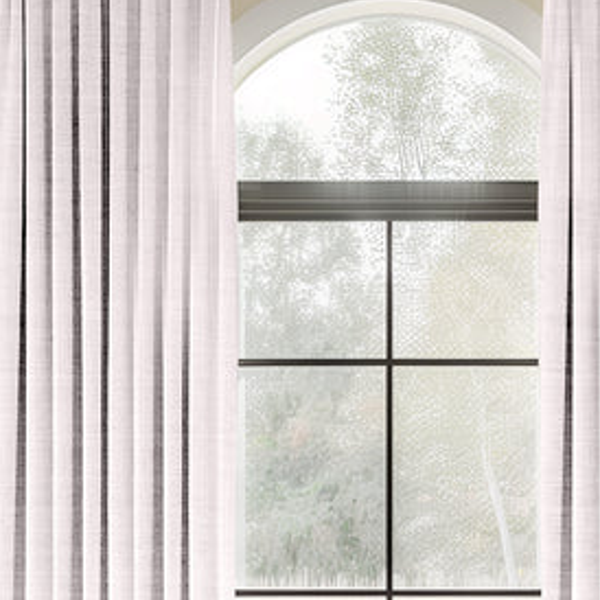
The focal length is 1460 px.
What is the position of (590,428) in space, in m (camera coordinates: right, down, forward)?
(0.75, 0.33, 3.72)

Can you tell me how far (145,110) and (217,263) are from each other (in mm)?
442

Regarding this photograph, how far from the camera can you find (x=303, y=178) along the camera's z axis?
4111 millimetres

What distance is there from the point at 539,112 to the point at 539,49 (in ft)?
0.55

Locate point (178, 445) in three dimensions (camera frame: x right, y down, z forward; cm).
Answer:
(-31, 37, 378)

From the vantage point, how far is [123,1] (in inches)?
156

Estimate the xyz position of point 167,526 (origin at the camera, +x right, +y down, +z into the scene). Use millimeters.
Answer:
(-339, 580, 3748)

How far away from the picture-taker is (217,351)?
3.81 metres

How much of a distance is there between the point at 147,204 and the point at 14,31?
572 millimetres

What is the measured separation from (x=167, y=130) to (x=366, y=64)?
61 centimetres

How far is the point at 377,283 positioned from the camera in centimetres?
406

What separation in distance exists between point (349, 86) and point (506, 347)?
0.85 meters

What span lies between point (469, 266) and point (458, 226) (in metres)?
0.11

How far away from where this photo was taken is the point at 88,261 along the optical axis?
3855 mm

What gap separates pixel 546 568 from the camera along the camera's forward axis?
145 inches

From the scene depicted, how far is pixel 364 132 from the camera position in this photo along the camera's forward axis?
4116 millimetres

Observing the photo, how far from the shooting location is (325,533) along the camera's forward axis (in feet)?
13.1

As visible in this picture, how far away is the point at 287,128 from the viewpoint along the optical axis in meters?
4.14
